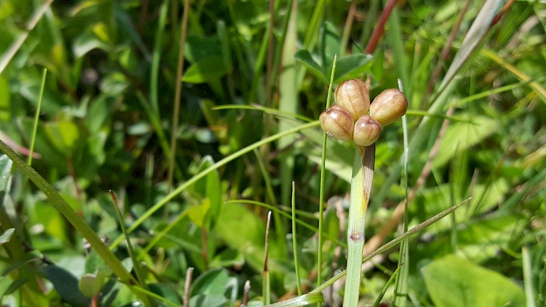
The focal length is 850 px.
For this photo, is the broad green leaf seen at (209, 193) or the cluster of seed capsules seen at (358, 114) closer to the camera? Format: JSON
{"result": "cluster of seed capsules"}
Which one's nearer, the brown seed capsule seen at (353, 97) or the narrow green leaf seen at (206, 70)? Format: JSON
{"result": "brown seed capsule"}
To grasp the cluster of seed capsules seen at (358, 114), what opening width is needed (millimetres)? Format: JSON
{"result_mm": 12}
